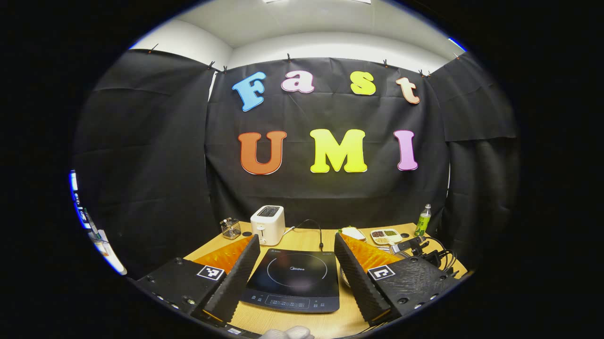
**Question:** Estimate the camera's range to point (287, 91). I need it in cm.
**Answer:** 88.6 centimeters

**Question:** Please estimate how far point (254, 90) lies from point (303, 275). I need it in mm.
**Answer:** 1213 millimeters

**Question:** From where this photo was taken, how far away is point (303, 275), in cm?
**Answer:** 37.2 centimeters

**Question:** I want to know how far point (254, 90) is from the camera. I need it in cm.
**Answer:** 89.5 centimeters

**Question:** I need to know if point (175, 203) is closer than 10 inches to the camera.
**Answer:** no

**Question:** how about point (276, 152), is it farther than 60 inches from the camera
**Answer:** no

